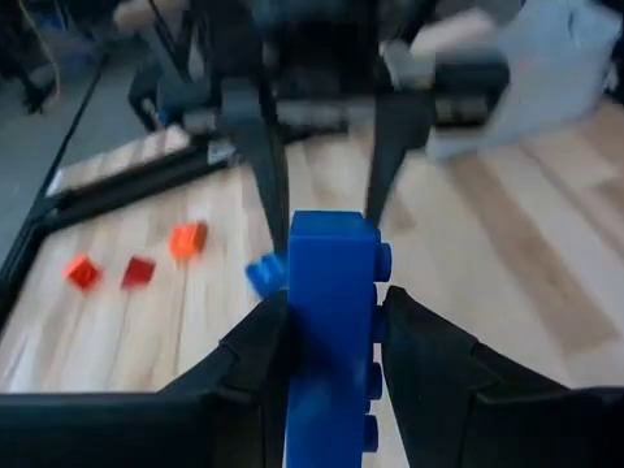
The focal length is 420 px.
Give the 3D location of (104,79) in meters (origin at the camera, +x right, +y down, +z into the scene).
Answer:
(-2.170, -1.611, 4.294)

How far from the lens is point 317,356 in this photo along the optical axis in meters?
0.10

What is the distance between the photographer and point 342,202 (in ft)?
1.51

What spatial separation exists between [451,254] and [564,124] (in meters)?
0.20

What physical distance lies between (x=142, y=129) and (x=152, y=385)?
309.0cm

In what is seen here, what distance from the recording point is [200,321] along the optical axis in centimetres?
40.2

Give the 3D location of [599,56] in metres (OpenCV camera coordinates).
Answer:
(0.266, -0.165, 0.400)

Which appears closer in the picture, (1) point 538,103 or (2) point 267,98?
(2) point 267,98

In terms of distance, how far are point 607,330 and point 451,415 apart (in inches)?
11.36

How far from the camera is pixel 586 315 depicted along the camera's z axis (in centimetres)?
30.0

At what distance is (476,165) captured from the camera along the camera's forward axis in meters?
0.44

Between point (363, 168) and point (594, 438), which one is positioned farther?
point (363, 168)

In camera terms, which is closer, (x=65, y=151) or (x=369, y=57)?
(x=369, y=57)

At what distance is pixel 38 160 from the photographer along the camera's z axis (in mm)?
3317

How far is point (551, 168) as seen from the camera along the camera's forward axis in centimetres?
40.6

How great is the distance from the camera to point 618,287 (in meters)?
0.31

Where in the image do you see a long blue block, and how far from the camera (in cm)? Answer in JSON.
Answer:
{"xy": [332, 325], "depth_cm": 9.6}

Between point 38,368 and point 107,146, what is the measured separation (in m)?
3.02
